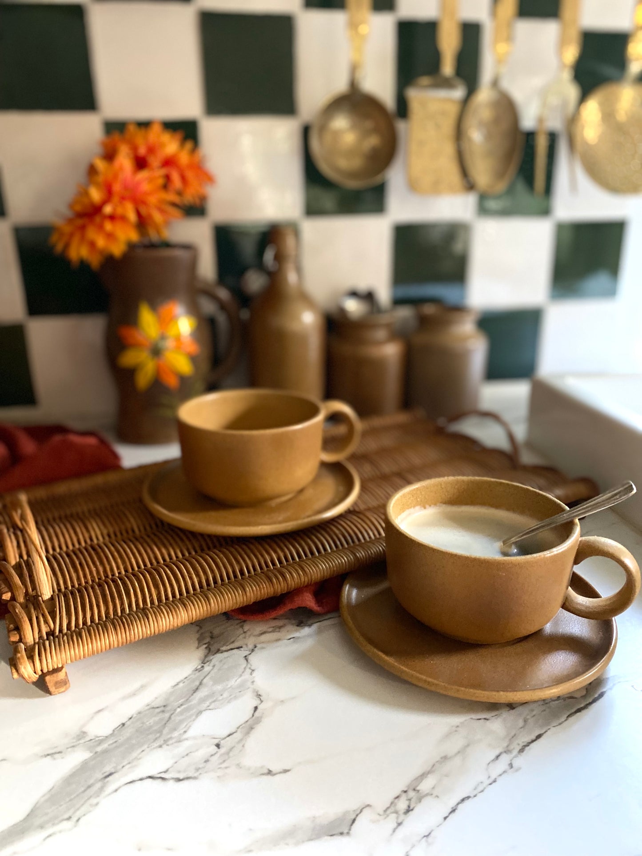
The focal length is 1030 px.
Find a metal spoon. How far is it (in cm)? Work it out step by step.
Location: (572, 515)
Edge pixels: (499, 547), (634, 485)
Size in the image = √((634 − 499)² + (547 − 485)²) = 149 px
Physical size ≈ 8.6 cm
Distance = focal length × physical size / size in the image = 1030 × 8.6 / 149 = 59.4 cm
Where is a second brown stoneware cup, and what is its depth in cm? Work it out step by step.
Location: (257, 443)
Edge pixels: (181, 450), (360, 431)
Size in the image = √((360 − 181)² + (450 − 431)²) = 180 px
Physical size ≈ 12.4 cm
Distance = focal length × physical size / size in the image = 1030 × 12.4 / 180 = 71.0 cm
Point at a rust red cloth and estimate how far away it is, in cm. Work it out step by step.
Location: (295, 600)
Edge pixels: (229, 615), (340, 591)
Size in the image = √((340 − 229)² + (615 − 591)²) = 114 px
Physical size ≈ 7.1 cm
Distance = focal length × physical size / size in the image = 1030 × 7.1 / 114 = 64.1 cm
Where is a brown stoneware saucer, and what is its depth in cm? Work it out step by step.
Location: (469, 662)
Edge pixels: (346, 626), (605, 667)
Size in the image = √((605 − 346)² + (667 − 626)²) = 262 px
Physical size ≈ 14.9 cm
Distance = focal length × physical size / size in the image = 1030 × 14.9 / 262 = 58.6 cm
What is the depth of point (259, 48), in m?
0.98
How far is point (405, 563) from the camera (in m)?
0.59
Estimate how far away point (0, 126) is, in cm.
94.5
